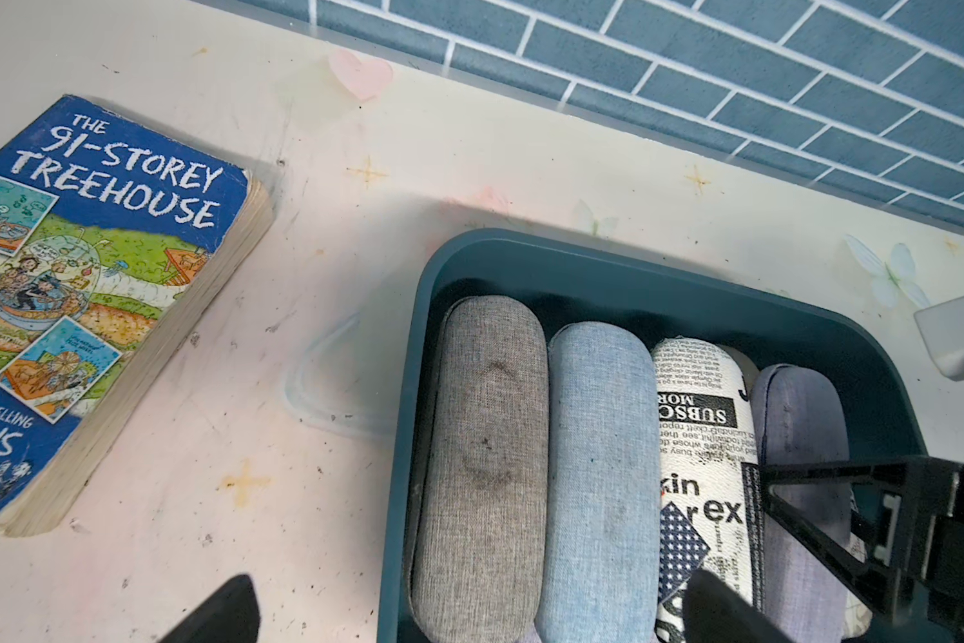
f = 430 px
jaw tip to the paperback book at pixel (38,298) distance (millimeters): 255
